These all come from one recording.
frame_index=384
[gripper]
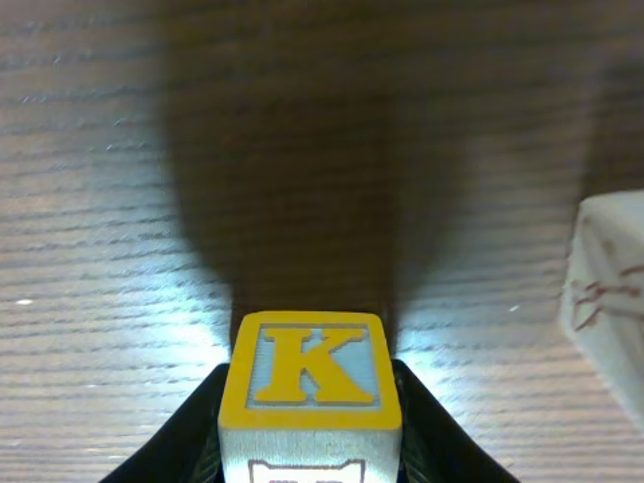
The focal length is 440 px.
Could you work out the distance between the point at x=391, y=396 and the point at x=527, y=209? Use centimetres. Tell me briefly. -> About 4.3 cm, straight-line.
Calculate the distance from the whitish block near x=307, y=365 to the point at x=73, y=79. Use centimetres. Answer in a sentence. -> It's about 6.5 cm.
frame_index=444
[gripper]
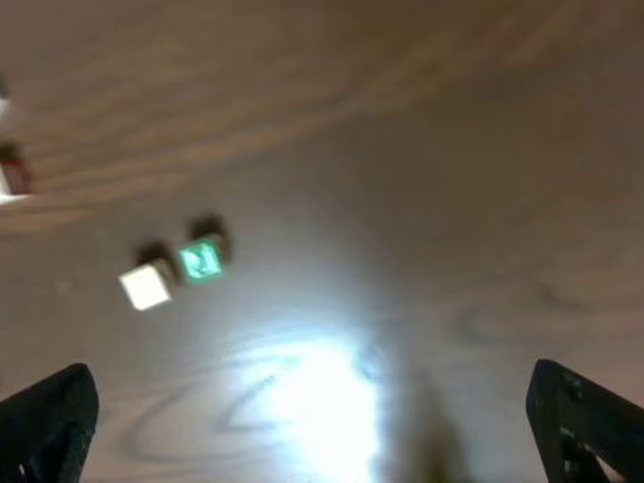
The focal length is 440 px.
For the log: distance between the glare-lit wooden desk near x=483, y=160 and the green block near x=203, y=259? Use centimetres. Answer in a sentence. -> It's about 23.9 cm.
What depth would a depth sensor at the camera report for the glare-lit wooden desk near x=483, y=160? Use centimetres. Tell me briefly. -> Maybe 35.6 cm.
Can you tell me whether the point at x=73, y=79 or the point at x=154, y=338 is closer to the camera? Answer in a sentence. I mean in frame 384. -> That would be the point at x=73, y=79.
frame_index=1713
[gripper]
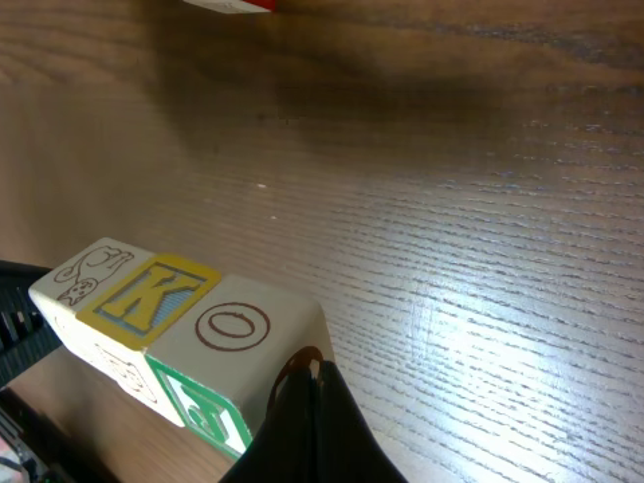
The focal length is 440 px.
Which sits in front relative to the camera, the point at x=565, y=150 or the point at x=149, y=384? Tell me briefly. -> The point at x=149, y=384, it seems.
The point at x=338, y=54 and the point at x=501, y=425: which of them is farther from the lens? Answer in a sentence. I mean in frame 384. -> The point at x=501, y=425 sits farther back.
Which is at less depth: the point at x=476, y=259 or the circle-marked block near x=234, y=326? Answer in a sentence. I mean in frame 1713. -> The nearer one is the circle-marked block near x=234, y=326.
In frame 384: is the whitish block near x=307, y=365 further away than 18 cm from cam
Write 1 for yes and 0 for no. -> 0
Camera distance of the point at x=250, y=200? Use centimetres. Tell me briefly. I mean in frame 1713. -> Somewhere near 23.3 cm.
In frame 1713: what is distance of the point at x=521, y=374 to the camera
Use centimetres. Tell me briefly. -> About 17.3 cm from the camera.
